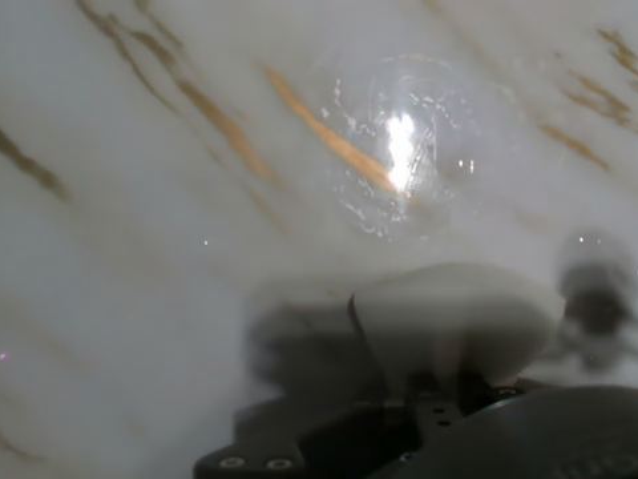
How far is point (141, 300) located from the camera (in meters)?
0.221

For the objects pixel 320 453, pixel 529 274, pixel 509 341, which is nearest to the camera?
pixel 320 453

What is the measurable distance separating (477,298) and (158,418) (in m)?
0.122

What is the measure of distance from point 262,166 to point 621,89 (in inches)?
5.23

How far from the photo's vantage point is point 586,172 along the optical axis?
8.47 inches

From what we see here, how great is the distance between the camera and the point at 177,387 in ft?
0.725

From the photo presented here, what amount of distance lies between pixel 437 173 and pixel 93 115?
0.126m

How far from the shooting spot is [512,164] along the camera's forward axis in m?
0.216

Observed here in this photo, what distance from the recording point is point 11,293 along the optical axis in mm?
222

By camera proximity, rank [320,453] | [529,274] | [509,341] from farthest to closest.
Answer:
1. [529,274]
2. [509,341]
3. [320,453]

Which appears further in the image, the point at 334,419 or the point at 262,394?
the point at 262,394

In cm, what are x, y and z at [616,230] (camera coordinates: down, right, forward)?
(-0.3, 10.8, 21.5)

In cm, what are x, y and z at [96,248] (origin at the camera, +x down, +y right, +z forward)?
(0.3, -8.0, 22.1)

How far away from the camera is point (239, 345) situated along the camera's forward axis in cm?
22.0

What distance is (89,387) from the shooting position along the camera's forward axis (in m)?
0.222

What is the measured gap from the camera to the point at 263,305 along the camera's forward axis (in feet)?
0.721

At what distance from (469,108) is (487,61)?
0.70 inches

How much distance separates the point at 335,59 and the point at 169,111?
6.3 cm

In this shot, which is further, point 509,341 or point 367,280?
point 367,280

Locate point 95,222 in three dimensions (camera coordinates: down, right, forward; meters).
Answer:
(-0.006, -0.081, 0.221)

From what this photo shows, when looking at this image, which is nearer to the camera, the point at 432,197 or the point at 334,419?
the point at 334,419

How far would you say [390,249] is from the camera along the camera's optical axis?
0.716ft

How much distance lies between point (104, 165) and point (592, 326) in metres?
0.186
